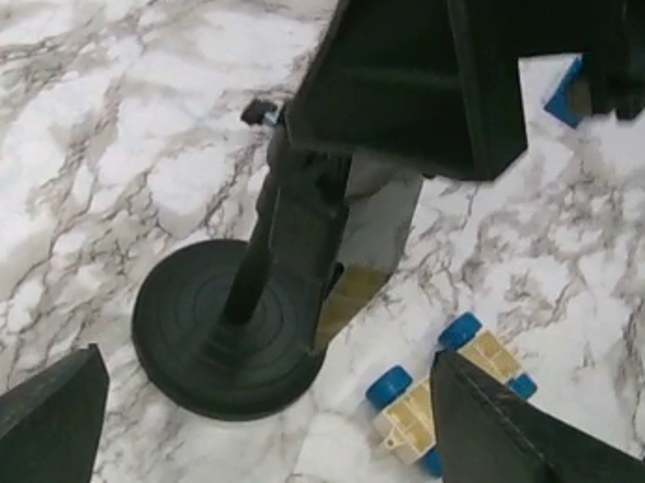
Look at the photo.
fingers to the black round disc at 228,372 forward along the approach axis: 13.5 centimeters
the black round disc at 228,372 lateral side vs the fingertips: left
